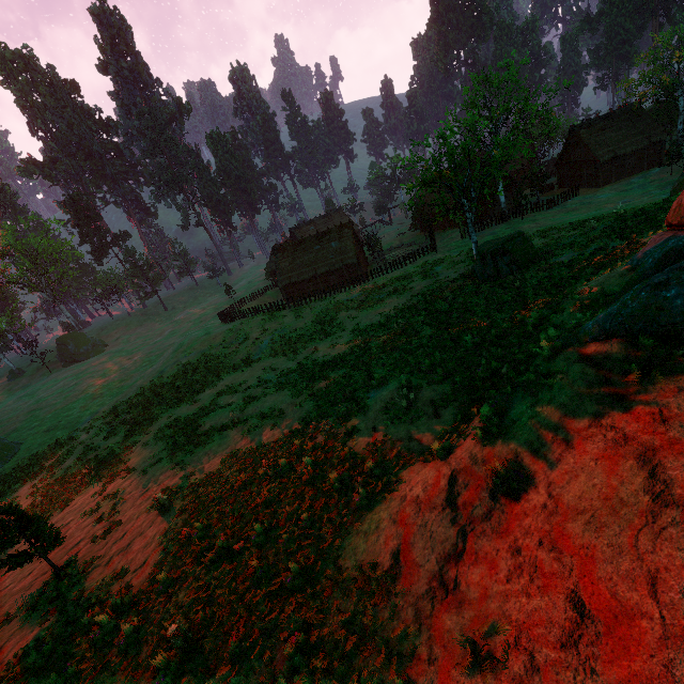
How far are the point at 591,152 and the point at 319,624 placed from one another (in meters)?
56.6

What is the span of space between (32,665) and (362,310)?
27037mm

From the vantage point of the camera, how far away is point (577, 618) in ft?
13.5

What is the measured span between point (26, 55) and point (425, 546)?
112m

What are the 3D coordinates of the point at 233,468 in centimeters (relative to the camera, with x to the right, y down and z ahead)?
(-476, 556, 1501)

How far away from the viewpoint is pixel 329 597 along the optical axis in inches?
261

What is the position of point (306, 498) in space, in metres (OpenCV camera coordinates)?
(-1.01, 4.41, 9.62)

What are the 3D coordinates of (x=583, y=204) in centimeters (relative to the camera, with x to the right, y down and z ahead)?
(2825, -1610, 4009)

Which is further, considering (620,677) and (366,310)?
(366,310)

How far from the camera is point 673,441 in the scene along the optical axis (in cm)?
443

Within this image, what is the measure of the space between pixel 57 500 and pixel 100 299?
73.0 m

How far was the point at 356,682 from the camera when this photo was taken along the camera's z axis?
16.3ft

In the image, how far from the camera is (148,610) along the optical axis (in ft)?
30.0

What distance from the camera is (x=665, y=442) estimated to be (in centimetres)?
450

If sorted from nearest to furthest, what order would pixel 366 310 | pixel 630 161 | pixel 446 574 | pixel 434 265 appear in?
1. pixel 446 574
2. pixel 366 310
3. pixel 434 265
4. pixel 630 161

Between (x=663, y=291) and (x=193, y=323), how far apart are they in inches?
2360

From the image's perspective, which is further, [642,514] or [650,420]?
[650,420]

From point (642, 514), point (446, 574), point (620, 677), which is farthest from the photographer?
point (446, 574)

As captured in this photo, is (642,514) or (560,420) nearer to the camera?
(642,514)

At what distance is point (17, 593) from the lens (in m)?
12.9

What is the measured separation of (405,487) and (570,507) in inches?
143

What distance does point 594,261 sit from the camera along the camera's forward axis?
51.4ft

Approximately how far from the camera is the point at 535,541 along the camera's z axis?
517 centimetres
